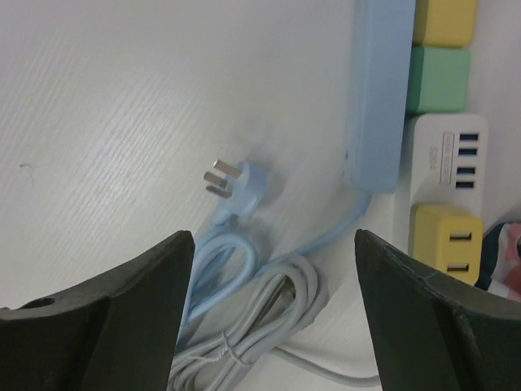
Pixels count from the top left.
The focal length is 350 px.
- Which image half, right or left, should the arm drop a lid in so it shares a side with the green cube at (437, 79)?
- Right.
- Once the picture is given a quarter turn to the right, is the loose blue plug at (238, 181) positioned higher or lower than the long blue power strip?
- Higher.
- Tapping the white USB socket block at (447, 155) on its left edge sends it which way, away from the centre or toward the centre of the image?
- Away from the centre.
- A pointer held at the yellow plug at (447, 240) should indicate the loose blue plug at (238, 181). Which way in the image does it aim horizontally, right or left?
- Left.
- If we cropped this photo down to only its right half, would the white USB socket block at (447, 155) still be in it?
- Yes.
